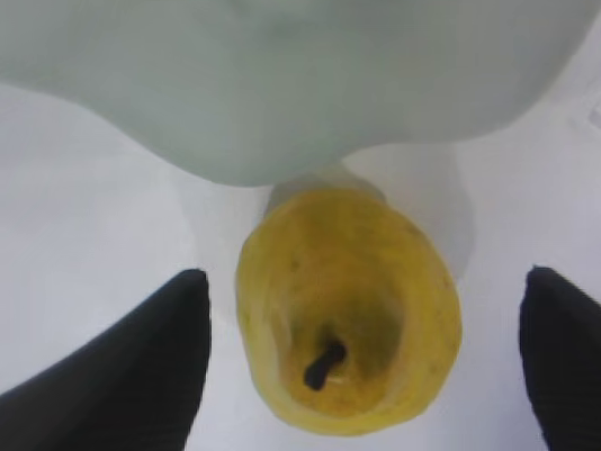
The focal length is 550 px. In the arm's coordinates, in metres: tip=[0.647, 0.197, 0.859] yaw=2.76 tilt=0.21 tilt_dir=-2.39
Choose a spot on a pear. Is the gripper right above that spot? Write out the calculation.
Pear: at (347, 327)
Going straight down, the gripper lands at: (359, 278)
Gap right in the picture ≈ -0.003 m
Gap up in the picture ≈ -0.008 m
Picture right, in the arm's axes = (cos(yaw), sin(yaw)) = (cos(2.76), sin(2.76)) = (-0.928, 0.372)
Picture up, in the arm's axes = (-sin(yaw), cos(yaw)) = (-0.372, -0.928)
Move = gap right × picture right + gap up × picture up = -0.003 × (-0.928, 0.372) + (-0.008) × (-0.372, -0.928) = (0.006, 0.006) m
Target = tip + move = (0.647, 0.197) + (0.006, 0.006) = (0.653, 0.203) m
Length of the move = √(0.006² + 0.006²) = 0.008 m
Lined up (within 0.02 m)? 0.008 < 0.02, so yes
